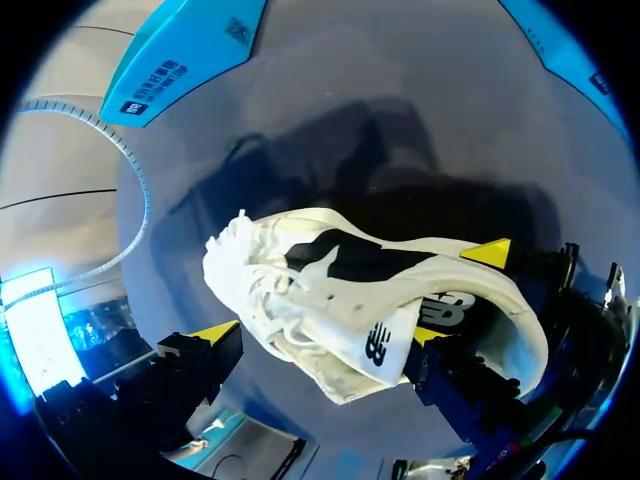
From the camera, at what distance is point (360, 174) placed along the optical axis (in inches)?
7.07

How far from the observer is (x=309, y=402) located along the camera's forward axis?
0.25 metres

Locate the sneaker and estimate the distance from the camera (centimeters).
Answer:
(340, 300), 9.7 centimeters

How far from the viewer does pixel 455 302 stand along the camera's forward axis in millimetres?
130

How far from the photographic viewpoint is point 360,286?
10.0 cm

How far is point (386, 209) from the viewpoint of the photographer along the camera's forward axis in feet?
0.58

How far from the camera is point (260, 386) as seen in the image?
28.1 centimetres

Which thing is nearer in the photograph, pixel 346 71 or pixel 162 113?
pixel 346 71

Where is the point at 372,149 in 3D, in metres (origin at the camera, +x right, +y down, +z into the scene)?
(0.048, -0.085, 0.171)

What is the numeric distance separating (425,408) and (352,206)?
0.27 metres

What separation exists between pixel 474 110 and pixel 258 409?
542mm

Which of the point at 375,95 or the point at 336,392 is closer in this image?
the point at 336,392

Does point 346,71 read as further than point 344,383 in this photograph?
Yes

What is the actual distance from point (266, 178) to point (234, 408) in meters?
0.47

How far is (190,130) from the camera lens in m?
0.25

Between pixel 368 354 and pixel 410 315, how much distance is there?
0.03 meters

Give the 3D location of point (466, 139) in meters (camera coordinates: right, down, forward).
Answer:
(0.132, -0.094, 0.137)

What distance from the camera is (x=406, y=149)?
160 mm
